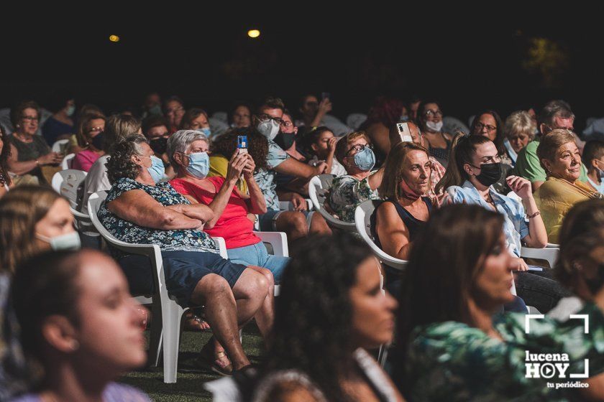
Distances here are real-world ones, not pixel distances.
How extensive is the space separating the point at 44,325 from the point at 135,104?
20.4 meters

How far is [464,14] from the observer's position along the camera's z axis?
26428 mm

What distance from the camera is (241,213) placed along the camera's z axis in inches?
353

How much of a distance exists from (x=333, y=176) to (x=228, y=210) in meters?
2.54

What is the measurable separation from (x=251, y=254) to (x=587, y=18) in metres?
17.5

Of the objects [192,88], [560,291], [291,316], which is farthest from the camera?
[192,88]

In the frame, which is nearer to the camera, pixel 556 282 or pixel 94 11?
pixel 556 282

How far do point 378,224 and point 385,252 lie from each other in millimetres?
195

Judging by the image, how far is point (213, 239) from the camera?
325 inches

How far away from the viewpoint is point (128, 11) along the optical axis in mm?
27857

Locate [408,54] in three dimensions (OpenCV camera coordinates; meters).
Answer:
(1.91, -2.64, 27.02)

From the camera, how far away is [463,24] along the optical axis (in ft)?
87.4

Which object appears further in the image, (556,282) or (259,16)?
(259,16)

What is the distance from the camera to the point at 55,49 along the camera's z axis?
88.7 feet

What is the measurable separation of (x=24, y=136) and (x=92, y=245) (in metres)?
4.35

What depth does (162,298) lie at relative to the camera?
7.72m

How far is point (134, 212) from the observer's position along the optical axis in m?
7.81

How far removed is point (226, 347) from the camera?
24.6ft

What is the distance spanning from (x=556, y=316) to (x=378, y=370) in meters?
0.88

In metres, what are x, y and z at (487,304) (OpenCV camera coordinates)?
(0.50, 0.28, 4.03)

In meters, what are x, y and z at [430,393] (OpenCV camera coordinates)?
(0.32, 0.48, 3.70)

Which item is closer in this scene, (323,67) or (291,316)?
(291,316)

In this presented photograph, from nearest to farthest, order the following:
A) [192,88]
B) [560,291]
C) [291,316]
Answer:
[291,316] < [560,291] < [192,88]
